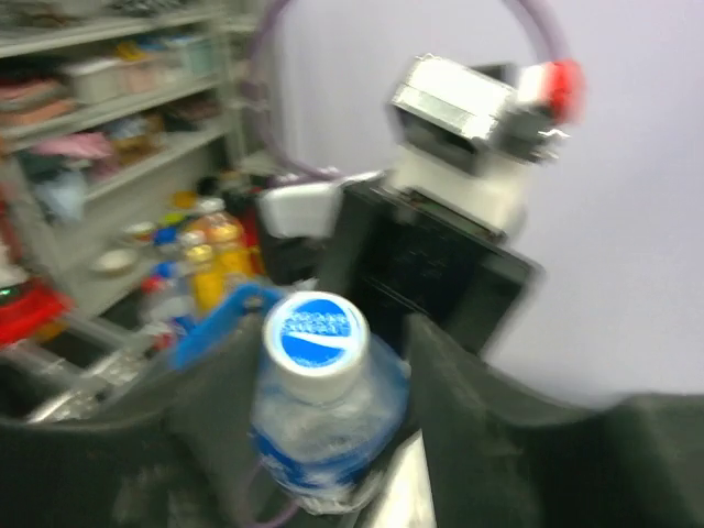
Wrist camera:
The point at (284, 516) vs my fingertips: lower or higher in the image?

The point at (284, 516) is lower in the image.

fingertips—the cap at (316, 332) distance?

I estimate 1.7 cm.

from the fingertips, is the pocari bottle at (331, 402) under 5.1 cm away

yes

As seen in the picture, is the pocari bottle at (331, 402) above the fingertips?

No.

